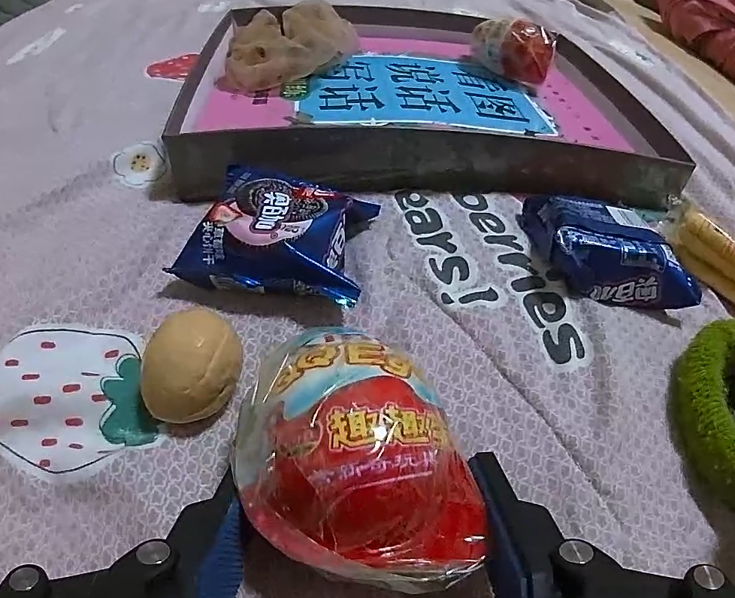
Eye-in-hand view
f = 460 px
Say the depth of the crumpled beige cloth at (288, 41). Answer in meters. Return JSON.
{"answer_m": 0.273}

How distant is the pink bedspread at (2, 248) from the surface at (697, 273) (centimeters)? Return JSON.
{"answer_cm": 33.2}

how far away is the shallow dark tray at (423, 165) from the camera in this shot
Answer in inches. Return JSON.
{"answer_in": 8.7}

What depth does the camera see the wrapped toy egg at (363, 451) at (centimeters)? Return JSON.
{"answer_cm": 8.3}

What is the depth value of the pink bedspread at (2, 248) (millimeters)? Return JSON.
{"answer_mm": 165}

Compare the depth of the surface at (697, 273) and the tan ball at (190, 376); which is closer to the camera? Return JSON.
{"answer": "tan ball at (190, 376)"}

